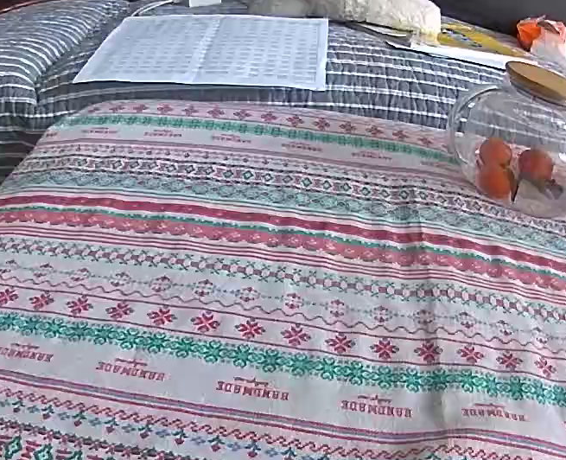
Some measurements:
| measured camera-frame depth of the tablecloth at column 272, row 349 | 31.4 cm |
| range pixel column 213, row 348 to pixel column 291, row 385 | 5.3 cm |
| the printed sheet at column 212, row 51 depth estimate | 64.1 cm |
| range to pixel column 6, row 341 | 29.7 cm |
